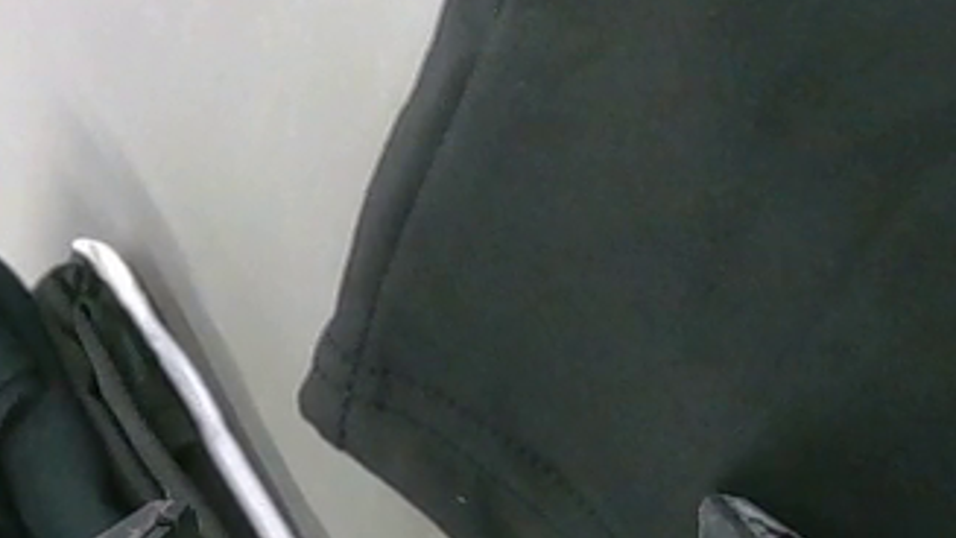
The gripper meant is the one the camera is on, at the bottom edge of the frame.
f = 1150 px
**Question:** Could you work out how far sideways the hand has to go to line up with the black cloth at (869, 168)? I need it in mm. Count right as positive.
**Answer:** 43

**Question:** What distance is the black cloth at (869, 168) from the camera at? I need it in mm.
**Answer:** 117

